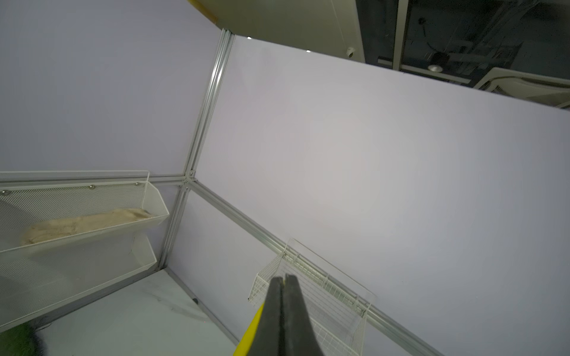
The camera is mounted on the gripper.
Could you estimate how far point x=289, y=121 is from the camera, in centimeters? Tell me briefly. 62.6 cm, roughly.
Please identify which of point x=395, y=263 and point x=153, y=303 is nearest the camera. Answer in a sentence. Point x=395, y=263 is closer.
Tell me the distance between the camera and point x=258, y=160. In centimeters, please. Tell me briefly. Approximately 68.2 cm.
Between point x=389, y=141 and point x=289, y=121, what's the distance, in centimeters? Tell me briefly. Around 28.8 cm.
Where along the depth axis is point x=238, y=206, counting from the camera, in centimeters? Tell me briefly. About 72.8 cm from the camera.
